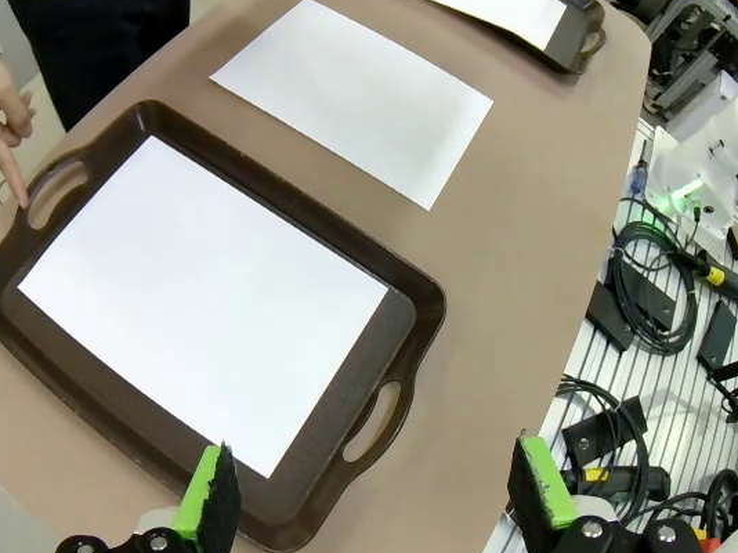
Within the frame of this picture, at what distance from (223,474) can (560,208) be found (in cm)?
56.2

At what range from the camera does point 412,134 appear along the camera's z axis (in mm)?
571

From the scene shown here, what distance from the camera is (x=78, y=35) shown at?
59.1 centimetres

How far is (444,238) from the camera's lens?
1.740ft

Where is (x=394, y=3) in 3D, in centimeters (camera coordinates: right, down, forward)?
(3.9, -40.3, 66.1)

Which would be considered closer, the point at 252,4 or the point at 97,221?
the point at 97,221

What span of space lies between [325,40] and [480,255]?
0.34 m

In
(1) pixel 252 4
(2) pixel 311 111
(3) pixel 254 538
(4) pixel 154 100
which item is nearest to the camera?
(3) pixel 254 538

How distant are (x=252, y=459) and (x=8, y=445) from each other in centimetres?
23.1

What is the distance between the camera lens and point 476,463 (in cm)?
45.0

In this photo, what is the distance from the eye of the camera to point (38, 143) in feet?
4.40

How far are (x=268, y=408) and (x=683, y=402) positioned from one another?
2.263ft

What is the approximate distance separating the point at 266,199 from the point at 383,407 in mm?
231

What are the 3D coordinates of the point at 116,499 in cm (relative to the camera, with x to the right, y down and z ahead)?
(-21.7, 19.0, 36.1)

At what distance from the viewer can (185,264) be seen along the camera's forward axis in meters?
0.45

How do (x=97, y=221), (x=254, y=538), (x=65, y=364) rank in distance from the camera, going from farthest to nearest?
(x=97, y=221)
(x=65, y=364)
(x=254, y=538)

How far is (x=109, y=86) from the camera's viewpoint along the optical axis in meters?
0.72

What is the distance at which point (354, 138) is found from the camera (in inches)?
21.62

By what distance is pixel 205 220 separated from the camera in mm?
466

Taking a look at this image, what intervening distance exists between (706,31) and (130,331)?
2.59m

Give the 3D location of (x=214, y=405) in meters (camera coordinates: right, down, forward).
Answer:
(-0.133, 0.110, 0.406)

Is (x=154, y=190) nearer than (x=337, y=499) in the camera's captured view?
No
